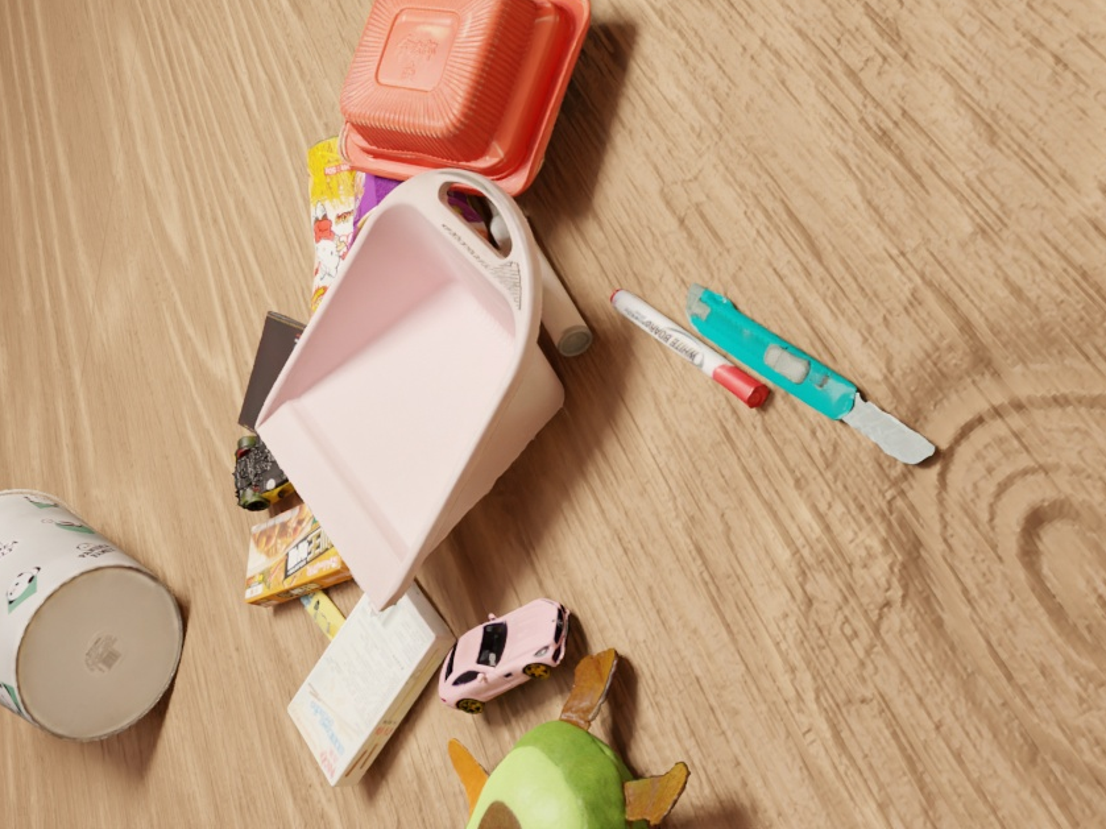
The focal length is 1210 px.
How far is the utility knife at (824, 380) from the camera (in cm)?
70.6
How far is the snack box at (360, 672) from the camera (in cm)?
95.2
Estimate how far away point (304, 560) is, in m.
1.064
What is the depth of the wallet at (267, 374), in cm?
119.1
